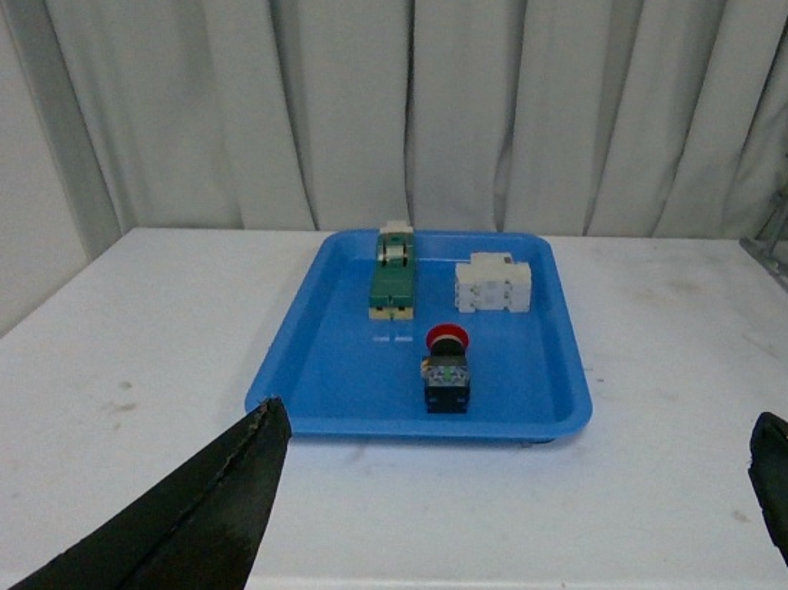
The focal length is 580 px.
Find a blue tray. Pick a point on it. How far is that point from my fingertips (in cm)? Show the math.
Where the fingertips would meet: at (509, 407), depth ≈ 10.2 cm
Blue tray: at (342, 368), depth ≈ 51.4 cm
Forward = object depth − fingertip depth = 51.4 − 10.2 = 41.2 cm
Right of the fingertips ≈ -11.3 cm
Down from the fingertips ≈ 5.2 cm
Distance = √(forward² + right² + down²) = √(41.2² + (-11.3)² + 5.2²) = 43.0 cm
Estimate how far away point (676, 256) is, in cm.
71.1
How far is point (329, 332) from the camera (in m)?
0.56
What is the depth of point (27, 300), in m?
0.59
